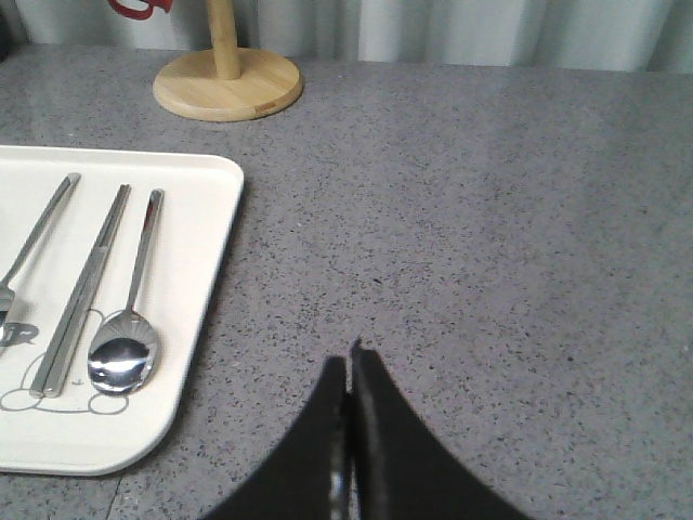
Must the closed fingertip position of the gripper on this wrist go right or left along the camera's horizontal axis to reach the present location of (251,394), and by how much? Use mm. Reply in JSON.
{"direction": "left", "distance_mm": 53}

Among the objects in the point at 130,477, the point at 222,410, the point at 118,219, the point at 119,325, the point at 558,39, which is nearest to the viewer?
the point at 130,477

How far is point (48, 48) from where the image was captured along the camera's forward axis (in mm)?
613

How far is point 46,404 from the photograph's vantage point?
0.931 feet

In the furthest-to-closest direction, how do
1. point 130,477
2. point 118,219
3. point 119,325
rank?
1. point 118,219
2. point 119,325
3. point 130,477

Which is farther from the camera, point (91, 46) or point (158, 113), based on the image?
point (91, 46)

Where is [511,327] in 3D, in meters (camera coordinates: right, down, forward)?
(0.105, 0.050, 0.332)

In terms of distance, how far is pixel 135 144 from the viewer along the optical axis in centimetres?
47.2

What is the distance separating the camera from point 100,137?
0.48 meters

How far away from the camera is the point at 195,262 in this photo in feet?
1.20

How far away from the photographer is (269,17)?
59.8cm

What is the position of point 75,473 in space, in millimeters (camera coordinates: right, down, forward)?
(-123, 104, 248)

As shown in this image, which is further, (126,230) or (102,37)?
(102,37)

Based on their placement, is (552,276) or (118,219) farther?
(118,219)

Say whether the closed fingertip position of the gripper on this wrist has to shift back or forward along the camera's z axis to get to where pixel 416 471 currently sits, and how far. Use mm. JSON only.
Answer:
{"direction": "back", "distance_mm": 46}

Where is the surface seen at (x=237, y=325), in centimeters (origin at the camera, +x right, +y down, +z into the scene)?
(-6.5, 4.8, 32.7)

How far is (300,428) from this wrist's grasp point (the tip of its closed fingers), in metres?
0.04

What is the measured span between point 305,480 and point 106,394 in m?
0.26

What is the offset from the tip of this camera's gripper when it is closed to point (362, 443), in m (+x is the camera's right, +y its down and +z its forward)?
(0.000, 0.000, -0.031)

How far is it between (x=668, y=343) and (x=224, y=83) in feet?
1.45

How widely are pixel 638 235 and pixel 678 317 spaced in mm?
80

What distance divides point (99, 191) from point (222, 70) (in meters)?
0.19

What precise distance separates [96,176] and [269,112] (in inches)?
6.64

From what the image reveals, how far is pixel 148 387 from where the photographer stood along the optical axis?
0.958 ft

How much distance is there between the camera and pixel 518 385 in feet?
0.99

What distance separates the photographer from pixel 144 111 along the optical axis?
515 millimetres

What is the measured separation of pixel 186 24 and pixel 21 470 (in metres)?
0.51
